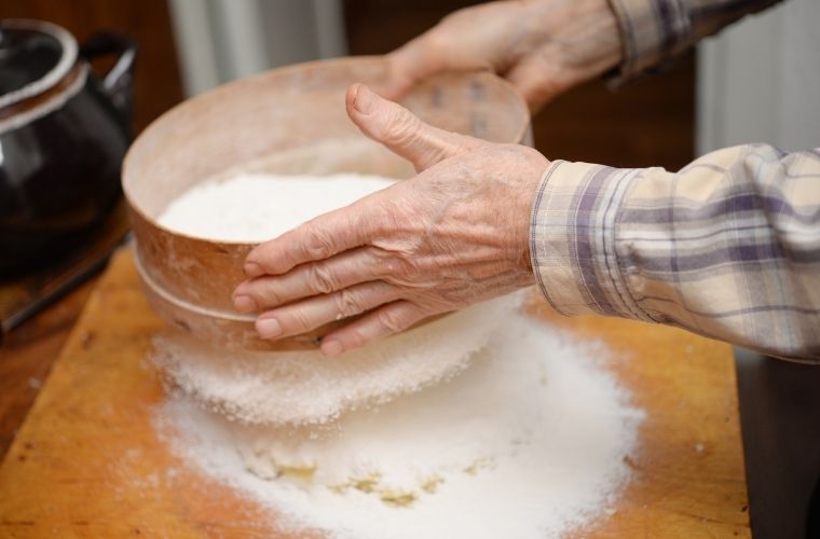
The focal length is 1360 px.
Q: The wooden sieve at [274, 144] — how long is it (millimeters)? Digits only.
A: 253
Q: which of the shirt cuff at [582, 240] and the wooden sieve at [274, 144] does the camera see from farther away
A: wooden sieve
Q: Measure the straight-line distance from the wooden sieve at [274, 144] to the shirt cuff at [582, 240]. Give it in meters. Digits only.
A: 0.296
